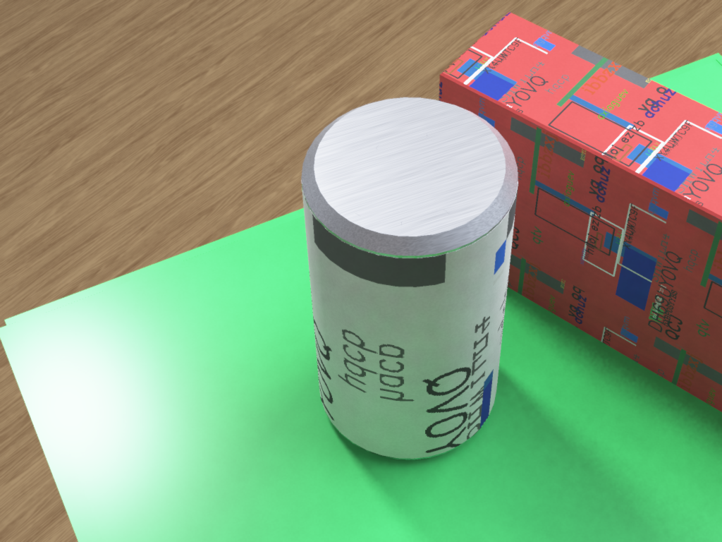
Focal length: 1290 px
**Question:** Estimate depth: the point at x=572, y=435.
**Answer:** 47.0 cm.

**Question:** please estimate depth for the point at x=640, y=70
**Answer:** 245.8 cm.

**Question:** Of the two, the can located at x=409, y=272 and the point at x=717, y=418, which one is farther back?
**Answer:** The point at x=717, y=418.

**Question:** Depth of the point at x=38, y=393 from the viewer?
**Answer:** 48.6 cm.

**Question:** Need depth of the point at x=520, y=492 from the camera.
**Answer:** 45.5 cm.

